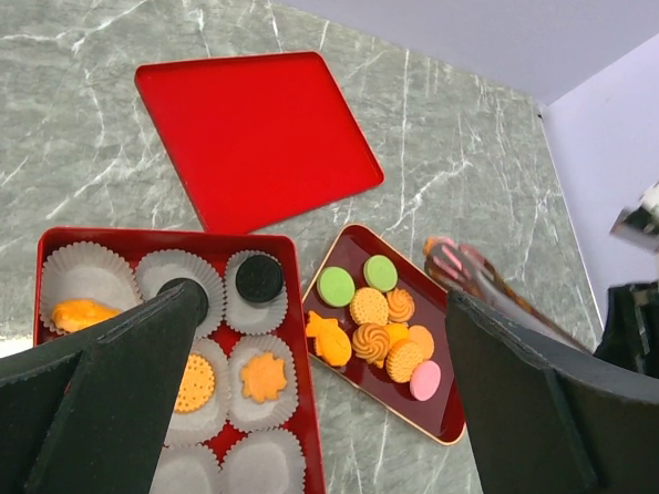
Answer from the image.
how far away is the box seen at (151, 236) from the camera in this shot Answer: 35.6 cm
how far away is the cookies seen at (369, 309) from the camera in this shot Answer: 47.6 cm
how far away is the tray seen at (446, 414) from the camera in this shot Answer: 49.8 cm
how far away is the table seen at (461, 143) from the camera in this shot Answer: 68.5 cm
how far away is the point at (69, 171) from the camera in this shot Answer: 38.4 cm
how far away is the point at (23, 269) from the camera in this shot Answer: 34.4 cm
